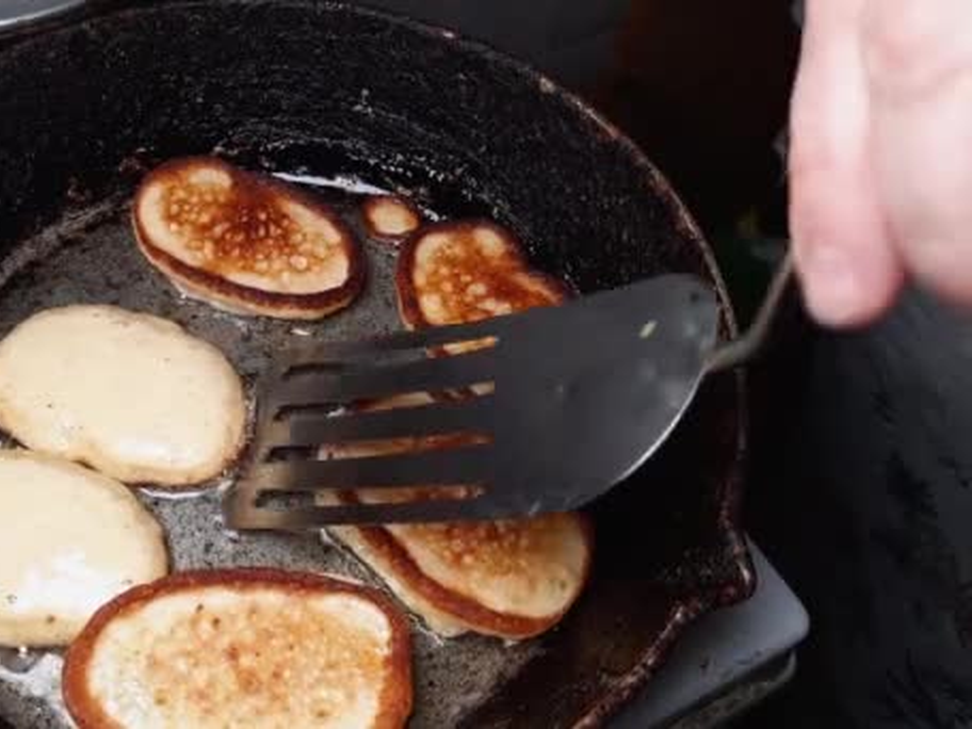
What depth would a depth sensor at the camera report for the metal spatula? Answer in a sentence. The range from the camera to the metal spatula is 47.4 centimeters.
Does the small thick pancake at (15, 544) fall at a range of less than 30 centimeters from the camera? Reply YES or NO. NO.
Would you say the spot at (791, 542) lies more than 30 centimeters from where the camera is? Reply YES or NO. YES.
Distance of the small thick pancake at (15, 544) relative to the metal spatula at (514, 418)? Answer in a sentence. A string stretched from the metal spatula at (514, 418) to the small thick pancake at (15, 544) would measure 14.0 centimeters.
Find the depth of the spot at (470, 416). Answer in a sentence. The camera is separated from the spot at (470, 416) by 48.4 centimeters.
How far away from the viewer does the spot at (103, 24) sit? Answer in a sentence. From the lens, the spot at (103, 24) is about 58.2 centimeters away.
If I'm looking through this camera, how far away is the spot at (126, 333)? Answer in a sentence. The spot at (126, 333) lies at roughly 57.9 centimeters from the camera.
